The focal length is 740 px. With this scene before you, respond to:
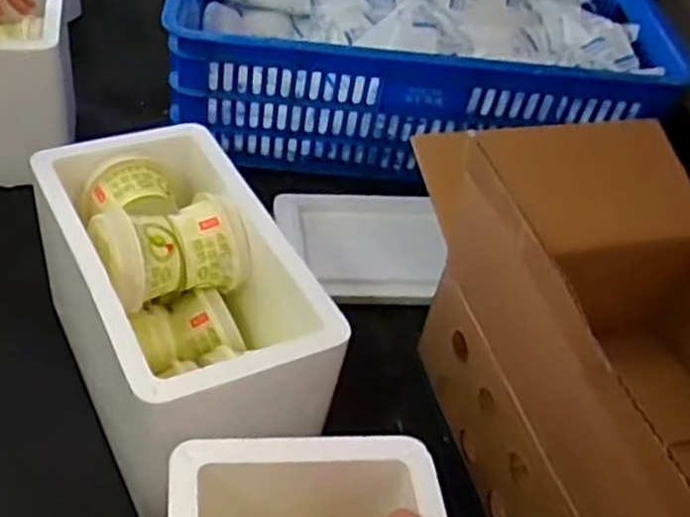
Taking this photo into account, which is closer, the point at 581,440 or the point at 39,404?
the point at 581,440

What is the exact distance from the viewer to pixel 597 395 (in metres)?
0.445

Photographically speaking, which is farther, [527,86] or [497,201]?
[527,86]

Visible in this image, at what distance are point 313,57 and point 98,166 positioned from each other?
0.992 feet

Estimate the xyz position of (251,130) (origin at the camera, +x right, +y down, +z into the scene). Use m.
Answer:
(-0.115, -0.154, 0.902)

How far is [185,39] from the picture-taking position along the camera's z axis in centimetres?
81.4

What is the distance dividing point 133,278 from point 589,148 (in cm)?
50.4

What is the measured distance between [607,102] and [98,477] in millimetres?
680

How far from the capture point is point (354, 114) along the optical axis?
89.4 centimetres

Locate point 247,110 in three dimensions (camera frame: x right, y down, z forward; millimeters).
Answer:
(-117, -175, 884)

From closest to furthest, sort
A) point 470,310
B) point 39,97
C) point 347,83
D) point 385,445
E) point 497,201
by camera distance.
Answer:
point 385,445, point 497,201, point 470,310, point 39,97, point 347,83

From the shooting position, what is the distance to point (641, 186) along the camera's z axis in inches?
31.20

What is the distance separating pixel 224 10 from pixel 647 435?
0.882m

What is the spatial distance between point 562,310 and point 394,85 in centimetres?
46.1

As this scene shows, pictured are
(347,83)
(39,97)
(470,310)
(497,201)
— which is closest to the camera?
(497,201)

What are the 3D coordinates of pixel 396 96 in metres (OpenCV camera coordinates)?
(0.056, -0.184, 0.877)

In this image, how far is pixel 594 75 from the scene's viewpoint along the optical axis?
88.0cm

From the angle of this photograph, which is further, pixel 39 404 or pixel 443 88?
pixel 443 88

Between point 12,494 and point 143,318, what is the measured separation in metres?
0.181

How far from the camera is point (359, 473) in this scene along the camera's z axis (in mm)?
476

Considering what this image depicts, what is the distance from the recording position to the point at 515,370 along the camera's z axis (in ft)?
1.851

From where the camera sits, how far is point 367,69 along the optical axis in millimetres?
852

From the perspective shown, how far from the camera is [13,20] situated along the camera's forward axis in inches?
30.39
